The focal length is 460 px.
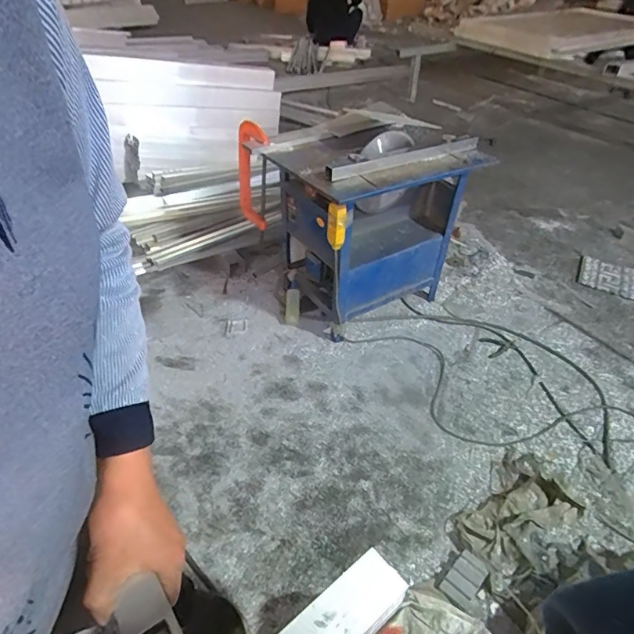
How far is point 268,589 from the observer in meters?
1.110

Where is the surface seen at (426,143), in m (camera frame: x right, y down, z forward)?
(0.363, -0.573, 1.524)

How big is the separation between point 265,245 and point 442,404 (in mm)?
1039

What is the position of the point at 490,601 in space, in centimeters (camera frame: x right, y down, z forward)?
(41.6, 68.2, 110.6)

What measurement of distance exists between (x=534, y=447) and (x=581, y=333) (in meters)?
0.588

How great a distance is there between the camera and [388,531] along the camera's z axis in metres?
1.219

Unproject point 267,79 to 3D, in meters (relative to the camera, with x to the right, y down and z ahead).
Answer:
(-0.263, -1.258, 2.443)

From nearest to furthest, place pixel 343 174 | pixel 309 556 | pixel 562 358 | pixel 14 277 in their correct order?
1. pixel 14 277
2. pixel 309 556
3. pixel 343 174
4. pixel 562 358

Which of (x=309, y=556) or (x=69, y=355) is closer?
(x=69, y=355)

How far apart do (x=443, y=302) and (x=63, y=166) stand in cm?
173.5

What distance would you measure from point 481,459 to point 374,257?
718mm

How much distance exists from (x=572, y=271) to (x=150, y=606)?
7.084ft

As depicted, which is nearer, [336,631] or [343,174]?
[336,631]

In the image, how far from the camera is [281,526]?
121.9 cm

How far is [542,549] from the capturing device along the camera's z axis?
3.753 feet

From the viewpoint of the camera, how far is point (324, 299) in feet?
5.574

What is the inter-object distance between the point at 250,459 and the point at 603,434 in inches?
42.47

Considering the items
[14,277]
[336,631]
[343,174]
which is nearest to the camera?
[14,277]

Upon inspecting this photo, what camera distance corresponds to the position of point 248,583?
3.675 ft

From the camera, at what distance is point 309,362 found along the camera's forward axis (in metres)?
1.636

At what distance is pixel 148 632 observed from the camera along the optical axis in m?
0.381

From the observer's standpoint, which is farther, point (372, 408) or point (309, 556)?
point (372, 408)

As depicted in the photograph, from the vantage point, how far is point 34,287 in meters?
0.225
